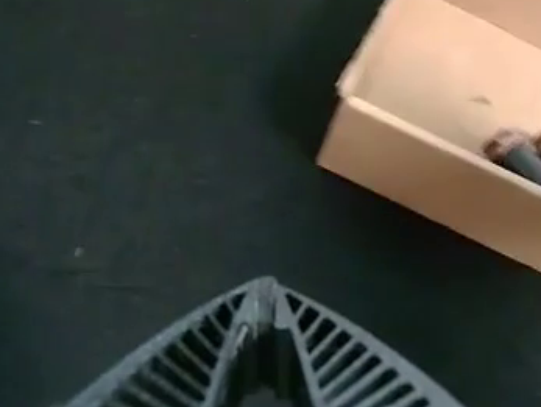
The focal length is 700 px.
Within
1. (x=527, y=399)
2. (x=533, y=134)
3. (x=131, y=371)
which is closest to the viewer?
(x=131, y=371)

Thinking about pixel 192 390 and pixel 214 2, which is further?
pixel 214 2

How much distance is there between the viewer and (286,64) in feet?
1.10

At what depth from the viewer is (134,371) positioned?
4.09 inches

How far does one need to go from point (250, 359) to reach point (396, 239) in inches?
6.23

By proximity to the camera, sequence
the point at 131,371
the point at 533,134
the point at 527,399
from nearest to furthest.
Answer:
the point at 131,371 < the point at 527,399 < the point at 533,134

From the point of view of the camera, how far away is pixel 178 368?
0.348 ft

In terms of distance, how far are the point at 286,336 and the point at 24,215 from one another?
0.17 metres

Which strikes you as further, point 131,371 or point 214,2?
point 214,2

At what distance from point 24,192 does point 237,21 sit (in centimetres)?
14.2

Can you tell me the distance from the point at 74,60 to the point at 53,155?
0.193 ft

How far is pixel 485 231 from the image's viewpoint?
0.889 ft

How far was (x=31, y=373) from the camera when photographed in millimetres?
223

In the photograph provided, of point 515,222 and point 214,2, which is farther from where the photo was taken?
point 214,2

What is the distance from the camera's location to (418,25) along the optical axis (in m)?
0.36

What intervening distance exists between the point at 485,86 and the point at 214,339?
10.18 inches

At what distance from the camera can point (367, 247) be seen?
266 mm

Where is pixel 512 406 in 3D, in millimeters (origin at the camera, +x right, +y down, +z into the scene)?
(80, 67, 227)

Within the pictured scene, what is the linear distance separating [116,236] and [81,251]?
1.3 centimetres

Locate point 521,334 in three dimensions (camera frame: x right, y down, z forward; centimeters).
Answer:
(9.0, 4.7, 24.6)

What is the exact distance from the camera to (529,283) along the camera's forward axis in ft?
0.86

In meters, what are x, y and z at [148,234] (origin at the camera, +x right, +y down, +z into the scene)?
(-0.044, 0.011, 0.262)

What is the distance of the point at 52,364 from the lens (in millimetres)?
226
